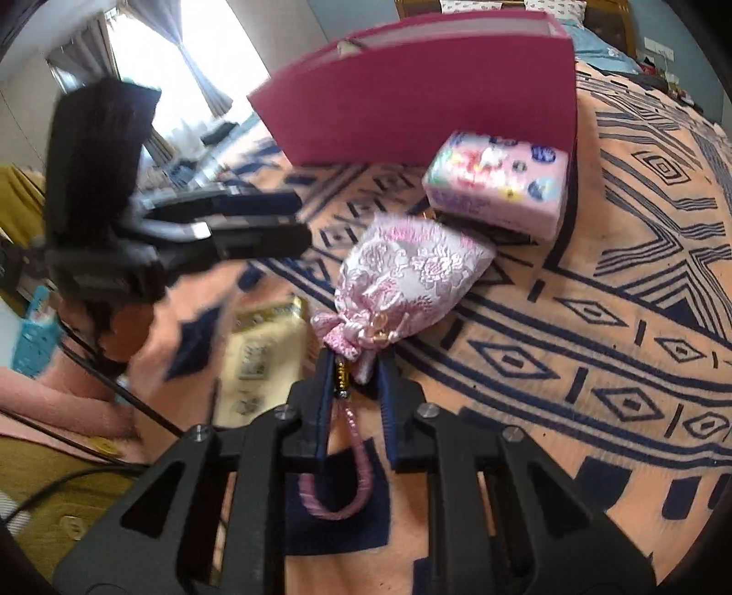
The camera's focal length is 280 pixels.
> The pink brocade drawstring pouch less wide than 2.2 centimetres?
nope
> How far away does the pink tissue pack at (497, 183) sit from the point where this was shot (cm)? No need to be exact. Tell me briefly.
Around 12 centimetres.
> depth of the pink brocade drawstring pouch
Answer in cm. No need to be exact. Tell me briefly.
Maybe 12 centimetres.
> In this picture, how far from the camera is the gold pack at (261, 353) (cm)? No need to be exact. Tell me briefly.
Roughly 14 centimetres from the viewpoint.
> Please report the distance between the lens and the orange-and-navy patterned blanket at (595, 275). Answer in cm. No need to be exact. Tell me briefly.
11 centimetres or so.
